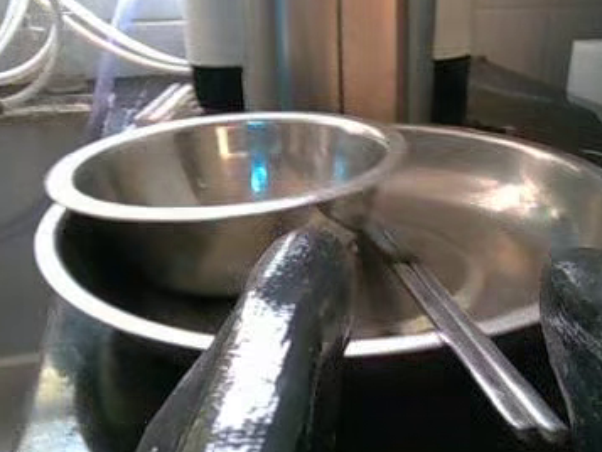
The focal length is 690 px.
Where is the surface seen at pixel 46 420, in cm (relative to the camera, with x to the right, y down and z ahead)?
(-6.8, 5.3, 18.6)

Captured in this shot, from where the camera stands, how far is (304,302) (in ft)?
0.246

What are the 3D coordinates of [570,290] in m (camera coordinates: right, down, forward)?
(0.034, 0.008, 0.082)

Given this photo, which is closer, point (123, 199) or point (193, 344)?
point (193, 344)

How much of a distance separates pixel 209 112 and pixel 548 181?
0.880 feet

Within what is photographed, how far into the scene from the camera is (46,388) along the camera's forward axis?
0.199 metres

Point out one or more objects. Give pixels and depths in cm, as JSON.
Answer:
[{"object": "utensil", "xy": [473, 348], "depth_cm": 14.6}]

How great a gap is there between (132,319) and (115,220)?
0.042 meters

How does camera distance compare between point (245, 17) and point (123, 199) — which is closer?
point (123, 199)

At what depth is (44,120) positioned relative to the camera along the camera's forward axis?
54.2cm

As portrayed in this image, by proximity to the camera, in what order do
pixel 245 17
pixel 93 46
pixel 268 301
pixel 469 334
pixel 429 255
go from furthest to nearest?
1. pixel 93 46
2. pixel 245 17
3. pixel 429 255
4. pixel 469 334
5. pixel 268 301

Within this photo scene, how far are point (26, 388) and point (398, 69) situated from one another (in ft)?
0.902

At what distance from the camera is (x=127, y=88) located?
52.1 cm

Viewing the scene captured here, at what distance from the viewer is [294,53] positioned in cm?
38.3

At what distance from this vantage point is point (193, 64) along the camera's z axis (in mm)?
482

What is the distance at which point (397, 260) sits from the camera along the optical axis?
208 mm

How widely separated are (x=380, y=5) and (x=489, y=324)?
0.262 meters

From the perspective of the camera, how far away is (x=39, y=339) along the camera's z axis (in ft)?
0.726
